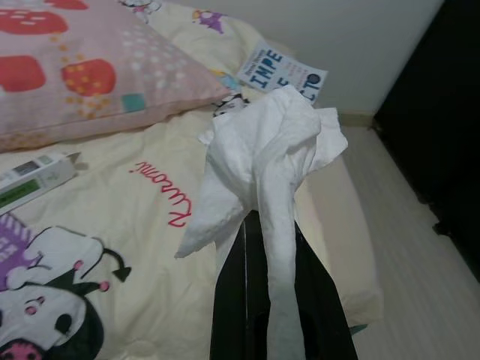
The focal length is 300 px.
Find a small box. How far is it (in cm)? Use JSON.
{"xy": [34, 178], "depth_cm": 38.4}
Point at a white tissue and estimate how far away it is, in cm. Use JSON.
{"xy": [264, 146], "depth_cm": 10.6}
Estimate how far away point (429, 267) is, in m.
0.97
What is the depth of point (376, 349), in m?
0.81
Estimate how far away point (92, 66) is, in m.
0.45
